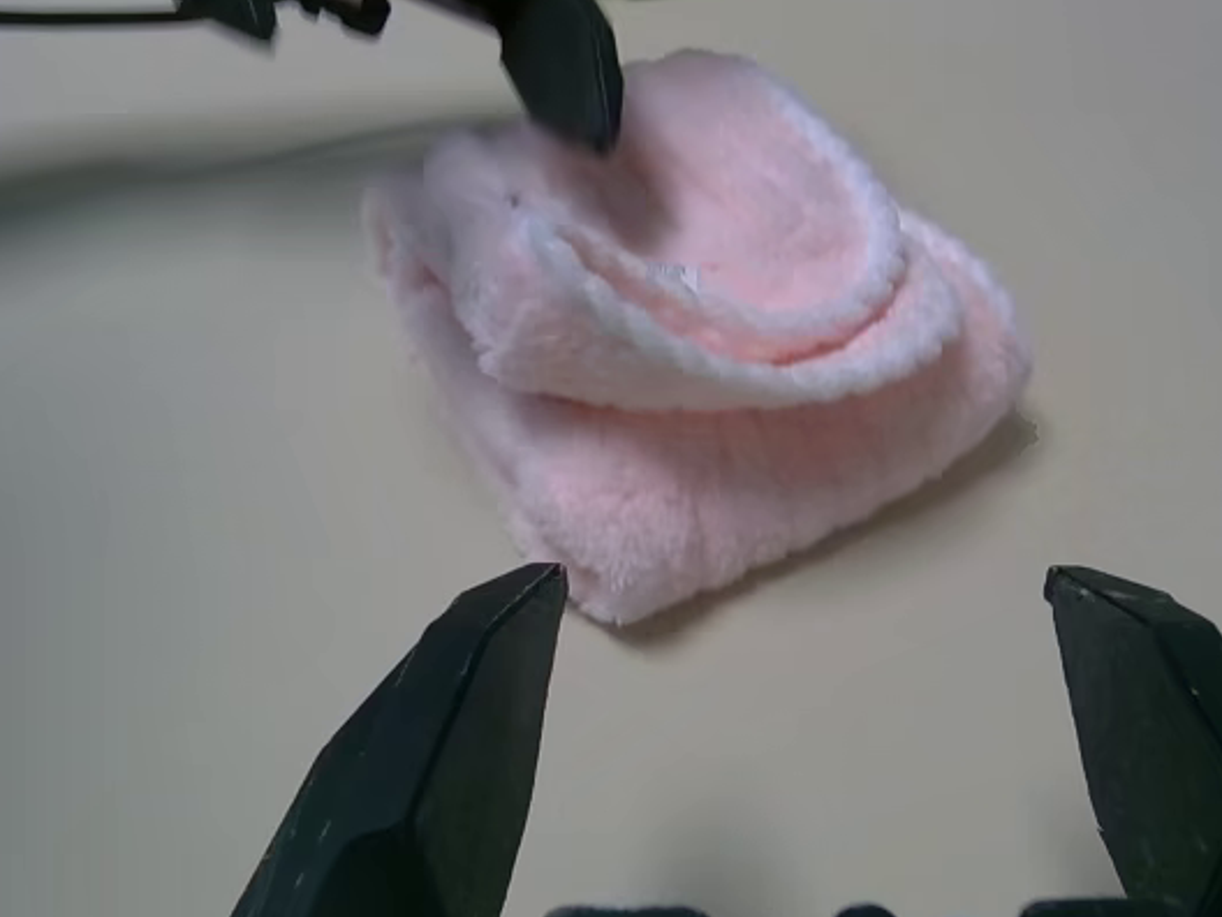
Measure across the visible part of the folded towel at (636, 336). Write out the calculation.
Physical size ≈ 12.4 cm
Endpoints: (455, 425), (900, 209)
Size in pixels = √((900 - 455)² + (425 - 209)²) = 495 px
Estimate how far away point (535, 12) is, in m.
0.218
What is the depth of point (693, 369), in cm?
18.6
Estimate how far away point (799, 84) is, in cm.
38.4
